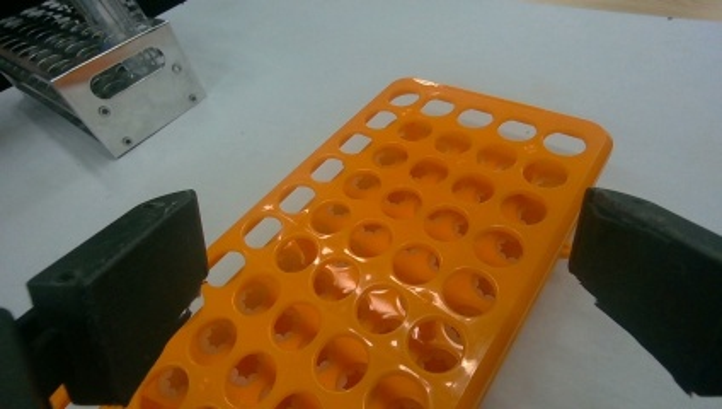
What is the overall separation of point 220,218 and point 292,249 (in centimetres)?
10.8

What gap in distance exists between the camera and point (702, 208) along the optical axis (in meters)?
0.19

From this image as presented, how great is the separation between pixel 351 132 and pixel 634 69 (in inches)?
8.84

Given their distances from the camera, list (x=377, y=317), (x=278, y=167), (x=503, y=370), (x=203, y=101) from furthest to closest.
(x=203, y=101), (x=278, y=167), (x=503, y=370), (x=377, y=317)

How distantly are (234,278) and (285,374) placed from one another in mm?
47

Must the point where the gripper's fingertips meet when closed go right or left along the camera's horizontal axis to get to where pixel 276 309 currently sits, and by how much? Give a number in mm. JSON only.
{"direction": "left", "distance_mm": 40}

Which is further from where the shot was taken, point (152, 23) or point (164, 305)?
point (152, 23)

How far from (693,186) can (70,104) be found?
409 mm

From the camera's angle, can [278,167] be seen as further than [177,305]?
Yes

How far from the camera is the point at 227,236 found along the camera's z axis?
16.9cm

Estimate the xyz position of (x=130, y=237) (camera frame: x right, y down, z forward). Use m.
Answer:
(-0.042, 0.006, 0.066)

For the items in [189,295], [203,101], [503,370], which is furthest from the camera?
[203,101]

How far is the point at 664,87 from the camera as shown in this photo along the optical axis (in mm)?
250

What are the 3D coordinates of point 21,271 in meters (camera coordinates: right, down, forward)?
(-0.228, 0.045, 0.247)

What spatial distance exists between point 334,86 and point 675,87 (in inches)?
9.88

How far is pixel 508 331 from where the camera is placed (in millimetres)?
121

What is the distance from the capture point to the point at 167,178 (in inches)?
11.28

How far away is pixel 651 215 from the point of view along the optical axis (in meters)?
0.07

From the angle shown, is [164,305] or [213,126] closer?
[164,305]

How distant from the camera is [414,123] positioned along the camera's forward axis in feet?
0.65

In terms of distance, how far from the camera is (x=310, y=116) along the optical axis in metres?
0.31

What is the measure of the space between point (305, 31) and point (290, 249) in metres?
0.34

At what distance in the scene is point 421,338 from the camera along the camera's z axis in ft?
0.42

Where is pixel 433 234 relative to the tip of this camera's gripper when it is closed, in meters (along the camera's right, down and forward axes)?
(0.021, 0.006, 0.040)

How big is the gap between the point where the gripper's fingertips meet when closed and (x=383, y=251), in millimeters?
38

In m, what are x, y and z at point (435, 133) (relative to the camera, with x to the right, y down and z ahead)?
(0.038, -0.036, 0.188)

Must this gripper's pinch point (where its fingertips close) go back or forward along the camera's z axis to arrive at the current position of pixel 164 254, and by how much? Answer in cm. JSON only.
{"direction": "back", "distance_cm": 4.0}
